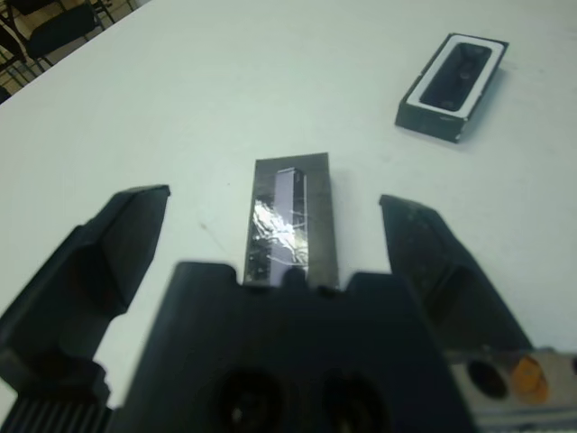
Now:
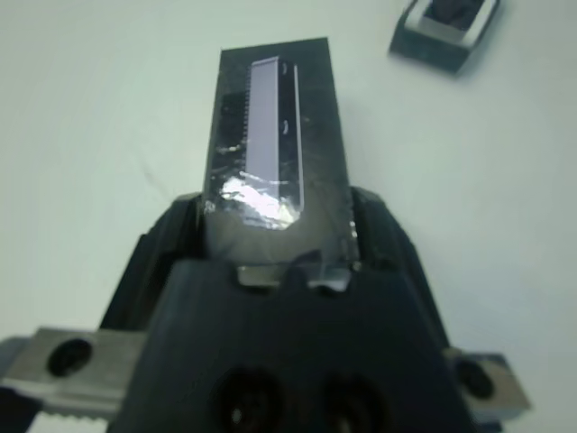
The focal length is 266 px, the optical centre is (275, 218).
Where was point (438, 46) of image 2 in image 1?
[436, 120]
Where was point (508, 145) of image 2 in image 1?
[501, 202]
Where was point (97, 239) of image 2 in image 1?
[164, 277]
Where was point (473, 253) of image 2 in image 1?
hidden
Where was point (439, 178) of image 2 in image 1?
hidden
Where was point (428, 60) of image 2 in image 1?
[429, 130]
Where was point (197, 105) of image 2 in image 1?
[240, 170]
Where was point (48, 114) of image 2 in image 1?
[127, 176]
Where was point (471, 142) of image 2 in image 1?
[468, 200]
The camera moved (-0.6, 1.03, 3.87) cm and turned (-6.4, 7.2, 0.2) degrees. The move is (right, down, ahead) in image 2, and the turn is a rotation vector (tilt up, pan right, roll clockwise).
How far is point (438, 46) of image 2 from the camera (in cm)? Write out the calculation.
Match in image 1: (436, 120)
Lens distortion: small
With the camera's turn undone = (436, 120) rotated by (6.4, -7.2, -0.2) degrees = (399, 92)
Disparity in y = 92 - 46 = 46 px
Pixels from centre = 92 - 218 = -126 px
Depth = (focal length · move down - pixels from centre · move ahead) / disparity = (266 · 1.03 - (-126) · 3.87) / 46 = (273.98 - (-487.62)) / 46 = 761.6 / 46 = 16.6 cm
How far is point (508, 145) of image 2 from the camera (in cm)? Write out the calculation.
Match in image 1: (501, 202)
Lens distortion: small
With the camera's turn undone = (501, 202) rotated by (6.4, -7.2, -0.2) degrees = (451, 174)
Disparity in x = 451 - 508 = -57 px
Pixels from centre = 451 - 275 = 176 px
Depth = (focal length · move right - pixels from centre · move ahead) / disparity = (266 · (-0.6) - 176 · 3.87) / (-57) = (-159.6 - 681.12) / (-57) = -840.72 / (-57) = 14.7 cm
